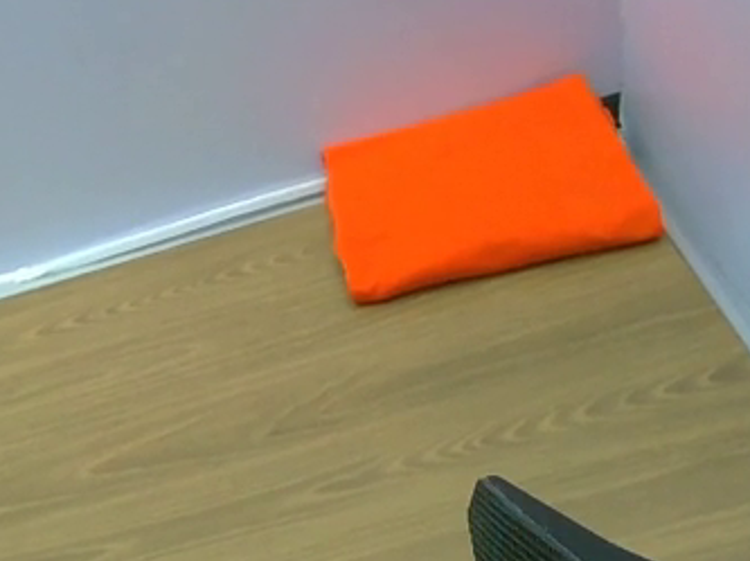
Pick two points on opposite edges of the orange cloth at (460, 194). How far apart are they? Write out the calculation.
Real size ~ 22.8 cm
Edge pixels: (335, 226), (628, 153)
Apparent size = sqrt((628 - 335)**2 + (226 - 153)**2) = 302 px
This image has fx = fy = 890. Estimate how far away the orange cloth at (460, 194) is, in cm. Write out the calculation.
Distance = focal length * real size / apparent size = 890 * 22.8 / 302 = 67.2 cm
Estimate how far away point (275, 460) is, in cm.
59.7
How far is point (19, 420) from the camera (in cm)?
68.8
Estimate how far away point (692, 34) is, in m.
0.617
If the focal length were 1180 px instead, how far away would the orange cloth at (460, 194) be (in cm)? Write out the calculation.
Distance = focal length * real size / apparent size = 1180 * 22.8 / 302 = 89.1 cm
